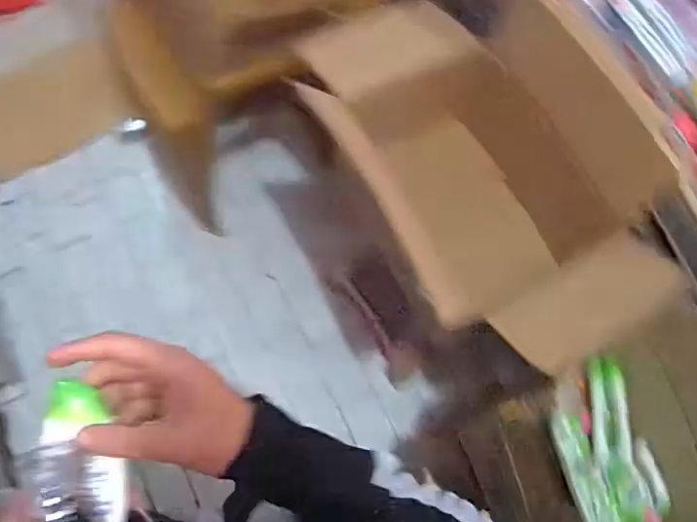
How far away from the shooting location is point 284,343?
4.540 ft

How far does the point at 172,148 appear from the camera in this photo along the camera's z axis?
3.985 ft

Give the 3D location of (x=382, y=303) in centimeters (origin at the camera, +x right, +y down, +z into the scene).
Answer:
(7.9, 9.5, 135.3)

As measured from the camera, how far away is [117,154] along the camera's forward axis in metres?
1.504

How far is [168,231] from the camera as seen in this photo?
57.57 inches

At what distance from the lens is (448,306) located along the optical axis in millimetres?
693

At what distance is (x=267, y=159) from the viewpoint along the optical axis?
147.8cm

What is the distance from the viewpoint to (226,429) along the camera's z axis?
1.057ft

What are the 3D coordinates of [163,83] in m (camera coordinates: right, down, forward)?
(-0.351, -0.356, 1.106)

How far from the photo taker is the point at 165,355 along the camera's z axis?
0.334 meters

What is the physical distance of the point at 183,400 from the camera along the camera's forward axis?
323mm
